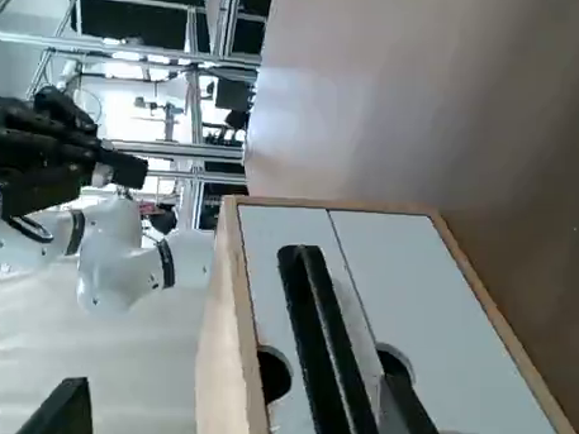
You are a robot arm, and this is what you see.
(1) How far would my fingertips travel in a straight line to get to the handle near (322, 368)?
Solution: ~15.0 centimetres
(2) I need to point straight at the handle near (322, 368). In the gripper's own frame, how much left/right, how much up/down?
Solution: right by 4.1 centimetres; down by 5.8 centimetres
